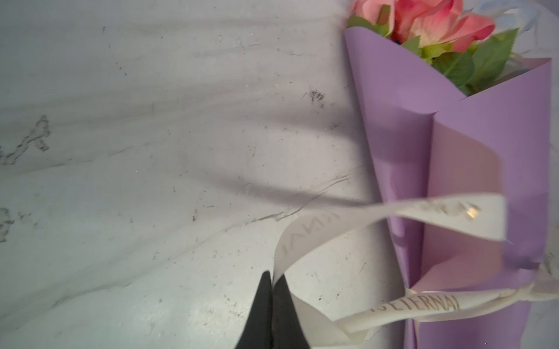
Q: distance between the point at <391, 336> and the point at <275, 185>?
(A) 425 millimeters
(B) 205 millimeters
(B) 205 millimeters
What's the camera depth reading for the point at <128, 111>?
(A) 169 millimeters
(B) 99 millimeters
(A) 169 millimeters
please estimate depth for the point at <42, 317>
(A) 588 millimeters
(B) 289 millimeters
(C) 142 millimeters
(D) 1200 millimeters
(C) 142 millimeters
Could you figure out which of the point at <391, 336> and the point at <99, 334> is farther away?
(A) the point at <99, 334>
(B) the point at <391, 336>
(B) the point at <391, 336>
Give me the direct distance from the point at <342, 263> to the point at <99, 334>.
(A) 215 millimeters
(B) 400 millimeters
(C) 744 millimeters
(A) 215 millimeters
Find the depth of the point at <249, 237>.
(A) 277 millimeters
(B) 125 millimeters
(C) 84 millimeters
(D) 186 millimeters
(D) 186 millimeters
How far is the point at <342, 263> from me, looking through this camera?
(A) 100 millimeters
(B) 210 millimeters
(B) 210 millimeters
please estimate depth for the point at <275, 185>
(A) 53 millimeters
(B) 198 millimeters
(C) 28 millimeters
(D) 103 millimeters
(B) 198 millimeters
